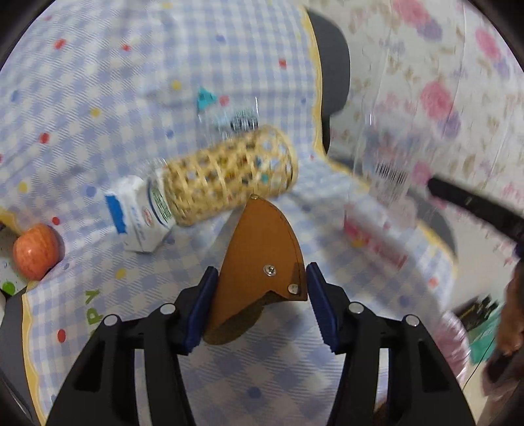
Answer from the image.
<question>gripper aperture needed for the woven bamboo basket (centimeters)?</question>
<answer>Just about 6.8cm.</answer>
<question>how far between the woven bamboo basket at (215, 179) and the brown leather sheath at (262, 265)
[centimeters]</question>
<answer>It's about 9.7cm.</answer>
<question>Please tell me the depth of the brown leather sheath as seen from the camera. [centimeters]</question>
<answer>The depth is 11.7cm.</answer>
